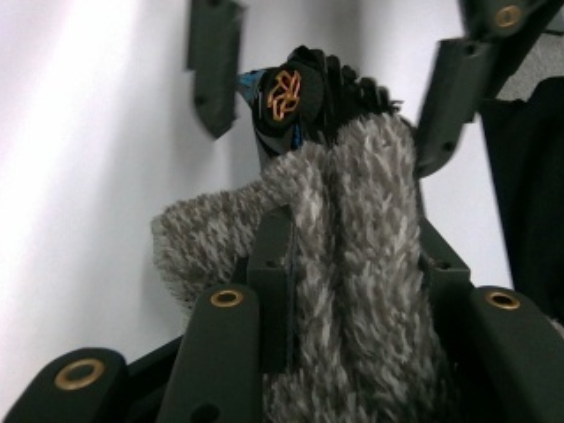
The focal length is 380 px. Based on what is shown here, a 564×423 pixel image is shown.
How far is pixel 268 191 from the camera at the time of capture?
0.092 metres

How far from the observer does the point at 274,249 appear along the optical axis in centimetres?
7.6

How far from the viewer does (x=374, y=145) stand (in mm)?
74

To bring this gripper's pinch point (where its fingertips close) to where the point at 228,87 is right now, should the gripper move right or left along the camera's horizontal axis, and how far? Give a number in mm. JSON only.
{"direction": "left", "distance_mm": 34}

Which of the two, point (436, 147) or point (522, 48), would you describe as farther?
point (522, 48)

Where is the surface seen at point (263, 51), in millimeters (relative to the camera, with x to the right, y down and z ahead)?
(-9, -82, 198)

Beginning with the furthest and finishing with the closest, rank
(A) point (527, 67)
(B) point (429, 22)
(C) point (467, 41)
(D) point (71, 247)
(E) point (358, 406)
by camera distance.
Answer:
(A) point (527, 67) > (B) point (429, 22) > (D) point (71, 247) > (C) point (467, 41) > (E) point (358, 406)

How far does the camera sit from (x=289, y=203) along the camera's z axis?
87 millimetres

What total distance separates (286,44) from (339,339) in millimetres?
170

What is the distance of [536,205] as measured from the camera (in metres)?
0.265

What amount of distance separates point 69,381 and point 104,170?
0.131m

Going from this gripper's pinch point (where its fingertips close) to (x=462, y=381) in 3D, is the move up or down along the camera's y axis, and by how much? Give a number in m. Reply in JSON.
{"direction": "down", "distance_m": 0.023}

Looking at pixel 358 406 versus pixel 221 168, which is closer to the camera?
pixel 358 406

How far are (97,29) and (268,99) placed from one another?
0.122 metres

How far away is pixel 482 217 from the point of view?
178 mm

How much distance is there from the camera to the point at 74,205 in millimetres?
165

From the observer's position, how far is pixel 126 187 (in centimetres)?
16.9

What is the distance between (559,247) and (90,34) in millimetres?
314

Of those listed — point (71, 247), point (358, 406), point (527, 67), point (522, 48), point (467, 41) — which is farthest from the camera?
point (527, 67)

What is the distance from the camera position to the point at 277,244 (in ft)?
0.254

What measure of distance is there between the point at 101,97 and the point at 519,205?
280 millimetres

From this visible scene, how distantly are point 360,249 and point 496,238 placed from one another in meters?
0.134

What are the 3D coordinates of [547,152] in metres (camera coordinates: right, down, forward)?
(0.204, -0.045, 0.279)

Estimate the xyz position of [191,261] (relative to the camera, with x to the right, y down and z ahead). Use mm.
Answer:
(-22, 12, 95)

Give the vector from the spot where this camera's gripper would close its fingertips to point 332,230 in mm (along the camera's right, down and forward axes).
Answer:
(-6, -4, -31)

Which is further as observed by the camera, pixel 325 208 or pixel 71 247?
pixel 71 247

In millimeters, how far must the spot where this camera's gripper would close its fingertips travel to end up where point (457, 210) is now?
94
